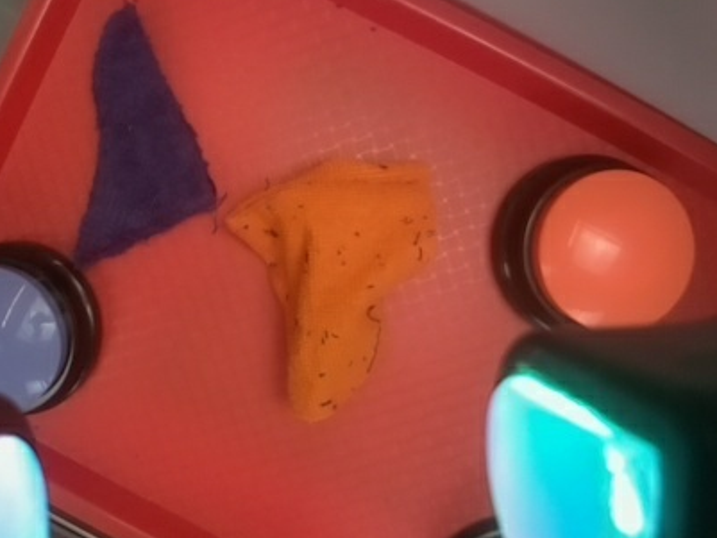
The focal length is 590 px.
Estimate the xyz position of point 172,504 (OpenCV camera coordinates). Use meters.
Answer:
(-0.095, 0.123, 0.301)

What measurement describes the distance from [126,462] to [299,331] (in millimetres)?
126

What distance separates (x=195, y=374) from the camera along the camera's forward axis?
0.29m

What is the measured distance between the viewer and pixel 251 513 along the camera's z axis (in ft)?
1.00

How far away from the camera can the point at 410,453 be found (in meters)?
0.31

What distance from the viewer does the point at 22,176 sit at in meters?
0.28

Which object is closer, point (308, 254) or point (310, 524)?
point (308, 254)

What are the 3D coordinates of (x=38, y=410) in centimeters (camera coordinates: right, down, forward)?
(-15.3, 7.0, 26.9)

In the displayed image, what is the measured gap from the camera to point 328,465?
30.6 cm

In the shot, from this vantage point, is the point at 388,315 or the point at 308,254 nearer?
the point at 308,254

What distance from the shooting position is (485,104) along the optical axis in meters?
0.29

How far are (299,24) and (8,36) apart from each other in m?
0.16

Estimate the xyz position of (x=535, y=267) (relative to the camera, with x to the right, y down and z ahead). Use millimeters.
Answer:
(79, -1, 276)

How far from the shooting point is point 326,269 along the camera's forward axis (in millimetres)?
246

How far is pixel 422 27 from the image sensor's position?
0.922 ft

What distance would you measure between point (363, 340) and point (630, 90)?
178 millimetres

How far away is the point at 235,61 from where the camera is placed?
0.28 m

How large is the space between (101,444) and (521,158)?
0.840 ft

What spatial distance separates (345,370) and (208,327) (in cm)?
7.5

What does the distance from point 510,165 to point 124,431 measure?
0.23 m
